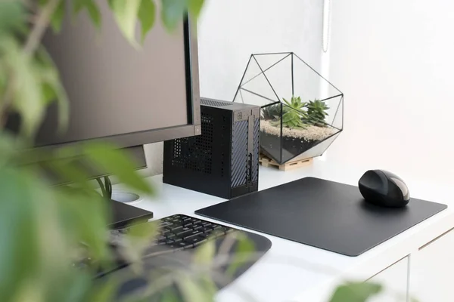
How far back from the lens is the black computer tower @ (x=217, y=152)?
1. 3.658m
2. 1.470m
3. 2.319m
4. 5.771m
2
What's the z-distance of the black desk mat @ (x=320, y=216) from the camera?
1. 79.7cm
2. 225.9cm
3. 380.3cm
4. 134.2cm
4
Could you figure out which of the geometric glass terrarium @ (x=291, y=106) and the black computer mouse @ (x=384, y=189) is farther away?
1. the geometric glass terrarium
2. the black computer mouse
1
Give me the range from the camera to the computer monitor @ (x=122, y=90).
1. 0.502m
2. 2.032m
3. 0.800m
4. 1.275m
4
